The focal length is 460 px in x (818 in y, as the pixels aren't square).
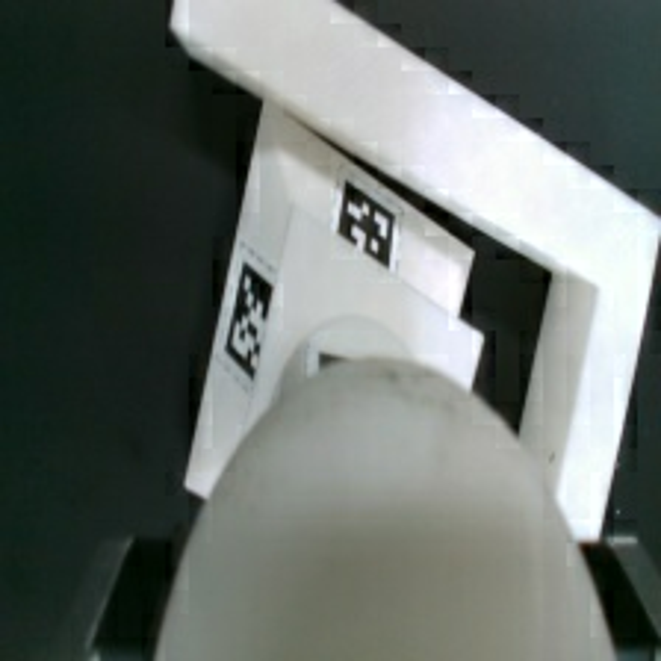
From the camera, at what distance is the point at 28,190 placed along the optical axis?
0.569 feet

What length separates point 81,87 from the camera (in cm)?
17.2

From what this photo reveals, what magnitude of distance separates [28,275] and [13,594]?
0.239ft

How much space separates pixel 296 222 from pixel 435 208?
0.076 meters

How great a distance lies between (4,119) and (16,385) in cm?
5.6

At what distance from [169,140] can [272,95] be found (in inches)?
1.97

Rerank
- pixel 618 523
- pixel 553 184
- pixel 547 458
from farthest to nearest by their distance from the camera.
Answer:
pixel 618 523
pixel 547 458
pixel 553 184

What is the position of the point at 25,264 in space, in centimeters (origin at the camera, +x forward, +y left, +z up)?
(17.6, 11.7, 1.3)

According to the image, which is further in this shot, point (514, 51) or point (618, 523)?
point (618, 523)

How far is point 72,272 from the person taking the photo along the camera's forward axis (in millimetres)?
178

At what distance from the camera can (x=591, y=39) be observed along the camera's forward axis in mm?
190

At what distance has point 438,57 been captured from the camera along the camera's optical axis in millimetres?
185

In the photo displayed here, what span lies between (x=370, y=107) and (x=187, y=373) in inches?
3.64

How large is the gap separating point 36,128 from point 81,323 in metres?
0.043

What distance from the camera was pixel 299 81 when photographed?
0.492 feet

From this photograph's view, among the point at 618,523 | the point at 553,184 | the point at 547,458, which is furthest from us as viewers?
the point at 618,523

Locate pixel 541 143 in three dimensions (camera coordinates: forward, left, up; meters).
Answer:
(0.162, -0.072, 0.036)

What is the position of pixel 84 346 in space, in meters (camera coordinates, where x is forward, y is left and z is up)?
(0.180, 0.097, -0.005)

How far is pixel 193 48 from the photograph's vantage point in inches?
5.81

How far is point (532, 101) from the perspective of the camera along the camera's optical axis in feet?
0.623

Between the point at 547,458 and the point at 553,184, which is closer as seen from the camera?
the point at 553,184

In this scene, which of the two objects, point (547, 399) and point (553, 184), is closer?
point (553, 184)

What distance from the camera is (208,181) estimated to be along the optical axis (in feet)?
0.590
